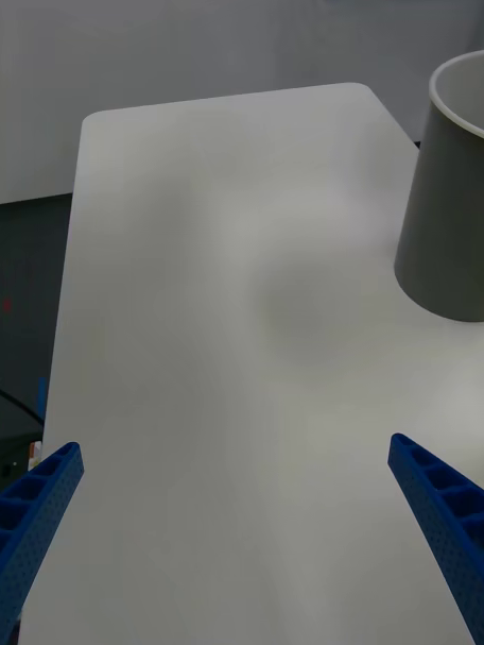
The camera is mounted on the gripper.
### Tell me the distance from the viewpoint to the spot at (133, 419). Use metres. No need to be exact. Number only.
0.43

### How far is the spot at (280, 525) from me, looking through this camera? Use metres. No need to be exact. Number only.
0.37

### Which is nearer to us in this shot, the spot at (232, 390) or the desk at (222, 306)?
spot at (232, 390)

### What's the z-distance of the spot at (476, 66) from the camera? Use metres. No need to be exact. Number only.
0.47

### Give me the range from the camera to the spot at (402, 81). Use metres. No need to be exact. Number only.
1.86

